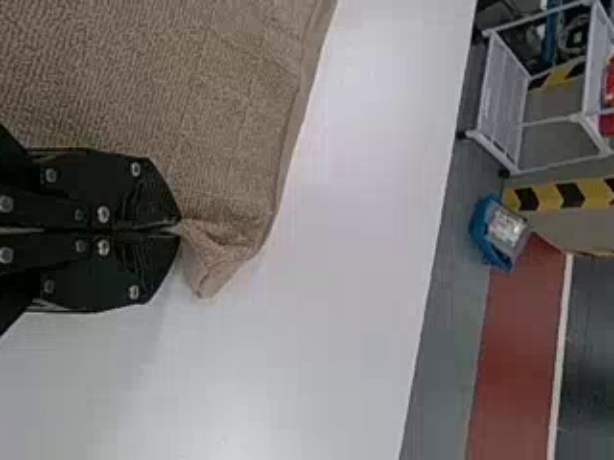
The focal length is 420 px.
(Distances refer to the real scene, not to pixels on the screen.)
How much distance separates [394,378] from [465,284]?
1.649 m

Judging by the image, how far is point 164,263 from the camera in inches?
7.54

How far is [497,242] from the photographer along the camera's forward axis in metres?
1.809

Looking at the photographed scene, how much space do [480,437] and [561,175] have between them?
4.054ft

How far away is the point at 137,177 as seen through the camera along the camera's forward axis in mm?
175

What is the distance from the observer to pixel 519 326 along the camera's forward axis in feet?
6.986

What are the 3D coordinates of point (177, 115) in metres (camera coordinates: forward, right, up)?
(0.205, -0.064, 0.056)

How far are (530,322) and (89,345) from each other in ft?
8.032

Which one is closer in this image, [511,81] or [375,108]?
[375,108]

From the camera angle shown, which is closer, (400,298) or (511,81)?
(400,298)

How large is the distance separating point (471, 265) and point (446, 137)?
1.643 metres

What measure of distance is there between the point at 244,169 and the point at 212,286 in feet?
0.212

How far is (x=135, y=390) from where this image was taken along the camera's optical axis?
0.634ft

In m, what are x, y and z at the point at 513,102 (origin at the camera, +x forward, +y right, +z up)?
(1.988, 1.000, 0.619)

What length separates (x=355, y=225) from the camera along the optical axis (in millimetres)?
279

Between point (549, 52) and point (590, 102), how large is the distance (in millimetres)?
771

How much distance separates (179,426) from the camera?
0.204 metres

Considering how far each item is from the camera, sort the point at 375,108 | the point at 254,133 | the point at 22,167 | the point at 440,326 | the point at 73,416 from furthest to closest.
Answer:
1. the point at 440,326
2. the point at 375,108
3. the point at 254,133
4. the point at 73,416
5. the point at 22,167

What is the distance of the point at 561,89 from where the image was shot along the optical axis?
195.5cm

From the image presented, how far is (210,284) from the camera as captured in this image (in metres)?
0.212

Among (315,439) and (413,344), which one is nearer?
(315,439)

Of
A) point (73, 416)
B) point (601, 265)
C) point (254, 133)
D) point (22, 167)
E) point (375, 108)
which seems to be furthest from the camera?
point (601, 265)

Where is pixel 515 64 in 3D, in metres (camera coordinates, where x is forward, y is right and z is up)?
(2.021, 1.028, 0.821)
